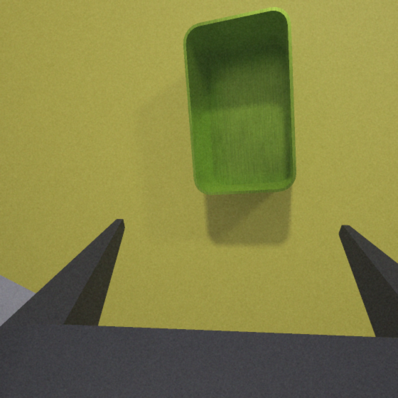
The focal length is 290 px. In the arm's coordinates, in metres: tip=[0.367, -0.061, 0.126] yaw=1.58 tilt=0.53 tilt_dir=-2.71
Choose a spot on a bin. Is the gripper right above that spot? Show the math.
Bin: at (242, 103)
Where the gripper would land: (256, 190)
Error right in the picture ≈ -0.027 m
Error up in the picture ≈ 0.092 m
Picture right, in the arm's axes = (cos(yaw), sin(yaw)) = (cos(1.58), sin(1.58)) = (-0.009, 1.000)
Picture up, in the arm's axes = (-sin(yaw), cos(yaw)) = (-1.000, -0.009)
Move = error right * picture right + error up * picture up = -0.027 * (-0.009, 1.000) + 0.092 * (-1.000, -0.009) = (-0.092, -0.028) m
Target = tip + move = (0.367, -0.061) + (-0.092, -0.028) = (0.275, -0.089) m
Distance to move = sqrt((-0.092)^2 + (-0.028)^2) = 0.096 m
Lined up (within 0.02 m)? 0.096 >= 0.02, so no
